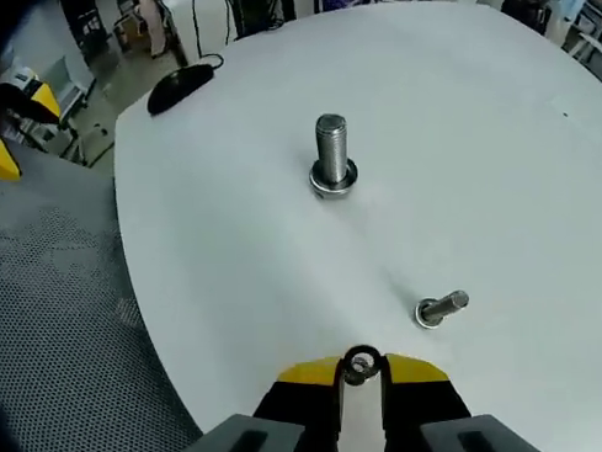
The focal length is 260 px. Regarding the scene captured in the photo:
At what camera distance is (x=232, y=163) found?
0.23 metres

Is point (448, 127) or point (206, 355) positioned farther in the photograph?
point (448, 127)

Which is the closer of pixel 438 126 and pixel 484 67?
pixel 438 126

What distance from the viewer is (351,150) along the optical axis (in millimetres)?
219

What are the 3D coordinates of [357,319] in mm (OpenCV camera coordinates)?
(35, 60, 157)

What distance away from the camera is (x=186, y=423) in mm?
145

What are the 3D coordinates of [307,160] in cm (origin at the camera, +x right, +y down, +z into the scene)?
(0.4, -5.6, 22.1)

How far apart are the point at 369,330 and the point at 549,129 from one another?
0.34m

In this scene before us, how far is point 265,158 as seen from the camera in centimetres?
23.0

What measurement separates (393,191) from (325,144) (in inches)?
2.88

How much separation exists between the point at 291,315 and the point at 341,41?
1.277ft

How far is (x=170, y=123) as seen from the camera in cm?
29.4

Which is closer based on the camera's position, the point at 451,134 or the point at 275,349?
the point at 275,349

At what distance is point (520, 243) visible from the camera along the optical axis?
0.511 feet

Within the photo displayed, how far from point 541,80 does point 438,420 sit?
543 mm

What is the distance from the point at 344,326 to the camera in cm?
15.6

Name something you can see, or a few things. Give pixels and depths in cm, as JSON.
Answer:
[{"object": "small bolt", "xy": [442, 308], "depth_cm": 11.1}, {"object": "white table", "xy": [532, 170], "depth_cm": 18.3}, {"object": "washer", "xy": [362, 366], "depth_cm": 10.9}, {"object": "threaded stud", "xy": [333, 154], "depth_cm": 16.2}, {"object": "black mouse", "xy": [175, 90], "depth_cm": 30.9}]

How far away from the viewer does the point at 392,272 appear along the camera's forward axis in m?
0.17
